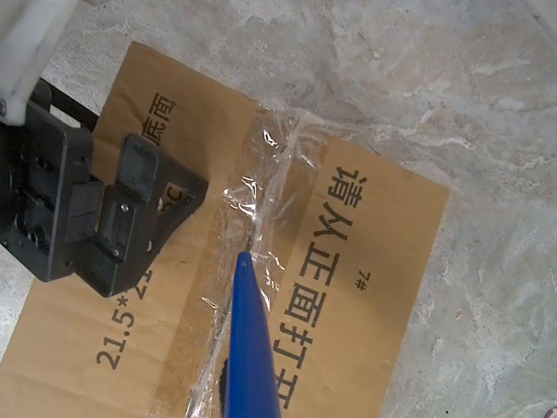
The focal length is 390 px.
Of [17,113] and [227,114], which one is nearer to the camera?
[17,113]

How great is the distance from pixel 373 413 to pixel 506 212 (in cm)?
34.5

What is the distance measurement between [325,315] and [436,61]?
36.9 centimetres

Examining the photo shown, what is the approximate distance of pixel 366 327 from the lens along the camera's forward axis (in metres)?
0.23

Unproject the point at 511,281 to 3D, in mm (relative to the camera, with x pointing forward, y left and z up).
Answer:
(465, -267, -83)

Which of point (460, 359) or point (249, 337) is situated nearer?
point (249, 337)

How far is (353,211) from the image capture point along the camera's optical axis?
24.2 cm

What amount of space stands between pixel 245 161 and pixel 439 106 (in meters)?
0.33

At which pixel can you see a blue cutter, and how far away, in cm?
(251,352), 9.2 cm

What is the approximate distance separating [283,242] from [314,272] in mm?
25

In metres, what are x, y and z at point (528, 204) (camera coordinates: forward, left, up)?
(0.486, -0.290, 0.000)

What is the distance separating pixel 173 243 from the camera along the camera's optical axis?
0.22 metres

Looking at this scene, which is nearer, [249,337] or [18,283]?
[249,337]

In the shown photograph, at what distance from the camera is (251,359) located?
90 millimetres

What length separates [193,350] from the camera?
0.702ft

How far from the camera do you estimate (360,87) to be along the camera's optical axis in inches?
18.30

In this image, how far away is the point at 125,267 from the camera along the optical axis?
171mm

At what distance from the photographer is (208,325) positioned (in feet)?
0.71
